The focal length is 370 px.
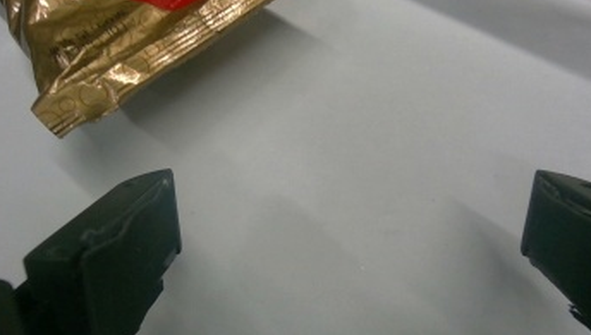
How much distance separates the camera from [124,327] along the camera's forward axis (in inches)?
2.67

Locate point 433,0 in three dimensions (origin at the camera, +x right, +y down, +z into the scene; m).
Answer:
(0.058, -0.070, 0.152)

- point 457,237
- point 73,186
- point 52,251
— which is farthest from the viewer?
point 73,186

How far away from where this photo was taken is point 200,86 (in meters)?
0.15

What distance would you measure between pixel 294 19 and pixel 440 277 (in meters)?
0.12

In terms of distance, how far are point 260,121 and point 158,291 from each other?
0.244 feet

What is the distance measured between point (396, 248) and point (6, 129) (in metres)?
0.15

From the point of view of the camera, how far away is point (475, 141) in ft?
0.41

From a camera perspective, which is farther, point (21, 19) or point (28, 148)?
point (28, 148)

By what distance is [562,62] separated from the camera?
13.2 centimetres

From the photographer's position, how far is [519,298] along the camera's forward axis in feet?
0.34

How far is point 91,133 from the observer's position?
0.14m

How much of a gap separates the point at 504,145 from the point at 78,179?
0.15 m

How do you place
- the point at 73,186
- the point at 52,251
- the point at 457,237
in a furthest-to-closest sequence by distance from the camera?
1. the point at 73,186
2. the point at 457,237
3. the point at 52,251

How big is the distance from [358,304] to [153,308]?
0.06m

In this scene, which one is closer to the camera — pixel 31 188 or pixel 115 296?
pixel 115 296

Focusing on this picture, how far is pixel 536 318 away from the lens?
10.0 centimetres

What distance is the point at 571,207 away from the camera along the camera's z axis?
0.07m

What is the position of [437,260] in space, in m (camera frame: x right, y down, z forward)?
(0.043, 0.028, 0.110)

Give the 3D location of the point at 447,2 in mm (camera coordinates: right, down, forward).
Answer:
(64, -69, 151)

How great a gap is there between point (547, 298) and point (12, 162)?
18.4 centimetres

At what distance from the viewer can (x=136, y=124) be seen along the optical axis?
0.472 ft

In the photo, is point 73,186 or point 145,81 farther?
point 73,186
